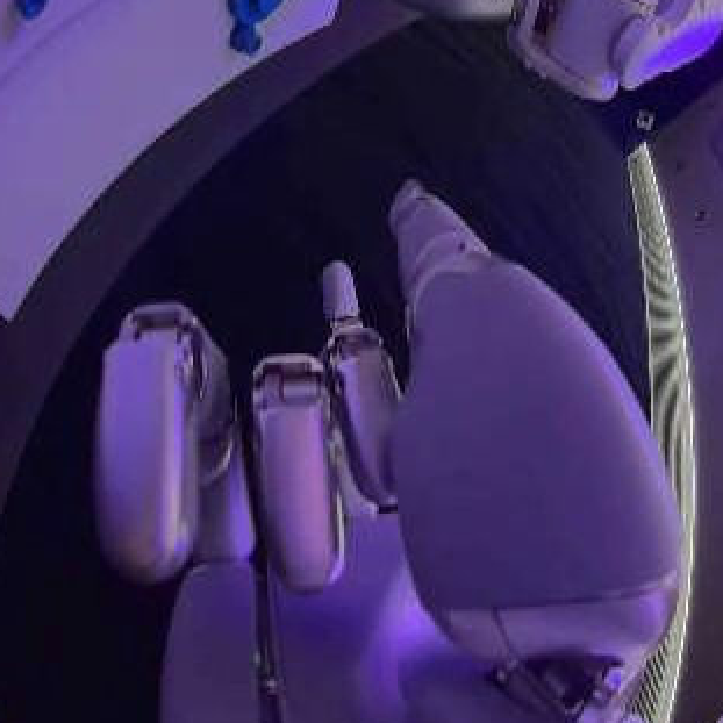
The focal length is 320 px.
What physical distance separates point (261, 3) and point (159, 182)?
0.487 ft

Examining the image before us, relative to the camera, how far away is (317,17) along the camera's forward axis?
25.9 centimetres

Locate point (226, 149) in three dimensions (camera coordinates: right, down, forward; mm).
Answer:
(-159, -182, 307)

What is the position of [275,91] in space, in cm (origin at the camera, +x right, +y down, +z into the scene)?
(-11.5, -25.2, 31.7)

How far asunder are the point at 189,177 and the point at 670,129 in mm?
2901

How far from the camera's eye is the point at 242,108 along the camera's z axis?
283mm

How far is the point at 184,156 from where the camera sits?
24.9 cm

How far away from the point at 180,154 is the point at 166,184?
2.6cm

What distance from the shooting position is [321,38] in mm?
312

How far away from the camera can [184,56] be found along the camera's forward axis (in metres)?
0.16

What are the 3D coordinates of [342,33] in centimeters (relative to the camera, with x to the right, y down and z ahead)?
(-4.4, -36.0, 34.3)

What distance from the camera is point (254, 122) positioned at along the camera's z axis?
0.33 m

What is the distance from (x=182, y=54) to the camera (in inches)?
6.33

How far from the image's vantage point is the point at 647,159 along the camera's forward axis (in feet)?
4.67

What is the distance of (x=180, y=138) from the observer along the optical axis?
0.23 metres
